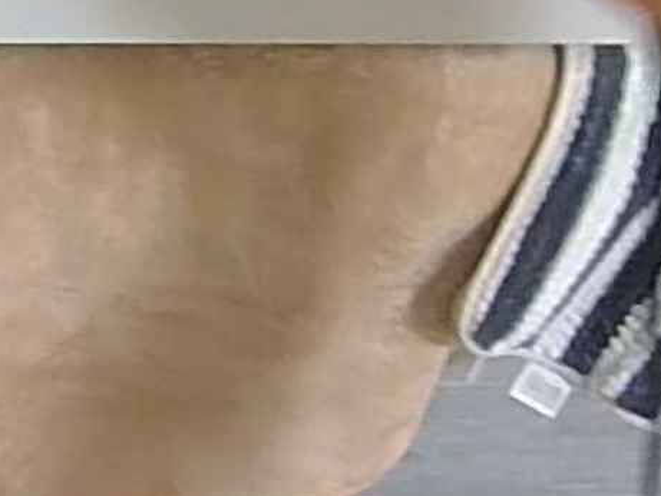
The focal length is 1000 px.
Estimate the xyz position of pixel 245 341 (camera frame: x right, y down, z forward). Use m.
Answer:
(-0.044, 0.048, 0.509)

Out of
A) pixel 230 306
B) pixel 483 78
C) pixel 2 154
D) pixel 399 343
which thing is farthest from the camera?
pixel 399 343

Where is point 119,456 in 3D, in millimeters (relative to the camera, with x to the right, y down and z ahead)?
(-119, 118, 547)

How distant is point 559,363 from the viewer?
0.54 m

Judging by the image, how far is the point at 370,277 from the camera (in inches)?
19.66

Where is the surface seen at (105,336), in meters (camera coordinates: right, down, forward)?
(-0.113, 0.044, 0.487)

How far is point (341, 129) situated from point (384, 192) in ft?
0.13

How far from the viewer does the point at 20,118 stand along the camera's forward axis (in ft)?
1.28

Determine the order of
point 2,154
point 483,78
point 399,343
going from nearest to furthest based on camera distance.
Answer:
point 2,154 < point 483,78 < point 399,343

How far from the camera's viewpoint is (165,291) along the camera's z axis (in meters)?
0.47

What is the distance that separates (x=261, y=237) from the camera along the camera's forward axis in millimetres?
462

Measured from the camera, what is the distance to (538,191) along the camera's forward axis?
1.525 feet

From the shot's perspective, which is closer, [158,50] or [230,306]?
[158,50]

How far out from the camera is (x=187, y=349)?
0.51 meters

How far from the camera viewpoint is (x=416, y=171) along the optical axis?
0.45 meters

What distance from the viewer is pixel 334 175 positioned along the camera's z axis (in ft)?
1.46

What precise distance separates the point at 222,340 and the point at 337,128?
13.4cm

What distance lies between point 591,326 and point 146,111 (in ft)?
0.83

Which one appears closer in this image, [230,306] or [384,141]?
[384,141]

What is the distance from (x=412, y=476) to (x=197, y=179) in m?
0.51

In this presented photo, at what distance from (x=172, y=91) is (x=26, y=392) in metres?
0.18

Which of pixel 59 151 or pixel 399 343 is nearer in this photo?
pixel 59 151
